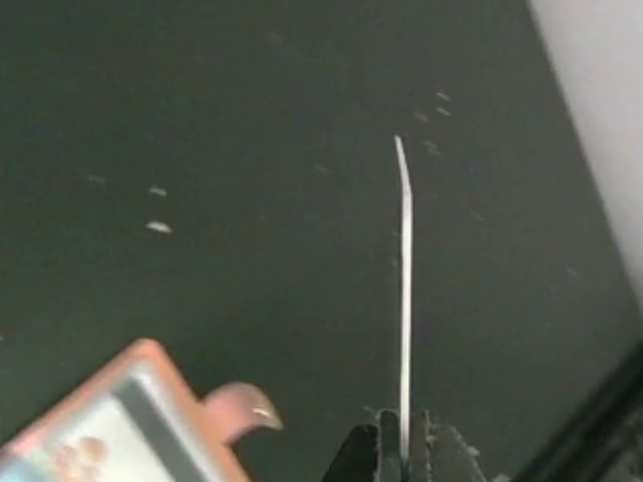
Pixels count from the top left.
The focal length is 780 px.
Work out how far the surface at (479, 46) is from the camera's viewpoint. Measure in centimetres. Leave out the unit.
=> 64.4
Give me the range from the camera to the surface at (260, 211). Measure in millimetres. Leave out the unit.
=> 425
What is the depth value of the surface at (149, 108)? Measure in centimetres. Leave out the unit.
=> 38.9
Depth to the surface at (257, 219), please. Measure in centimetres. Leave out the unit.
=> 42.1
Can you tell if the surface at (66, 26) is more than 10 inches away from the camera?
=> Yes
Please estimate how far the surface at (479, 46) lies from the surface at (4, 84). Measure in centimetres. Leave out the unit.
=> 41.6
